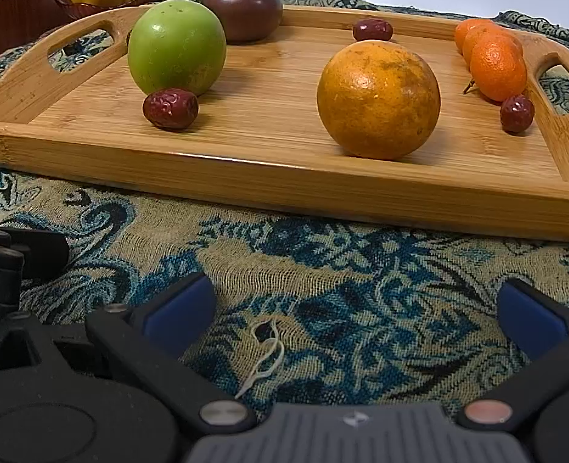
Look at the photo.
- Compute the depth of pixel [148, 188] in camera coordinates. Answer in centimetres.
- 19.7 cm.
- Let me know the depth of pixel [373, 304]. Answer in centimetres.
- Estimated at 15.5 cm.
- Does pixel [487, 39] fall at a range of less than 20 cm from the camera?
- no
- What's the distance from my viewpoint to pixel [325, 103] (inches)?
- Looks like 7.2 in.
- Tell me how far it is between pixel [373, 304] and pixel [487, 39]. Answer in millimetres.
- ~186 mm
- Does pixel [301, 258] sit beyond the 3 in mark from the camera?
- yes
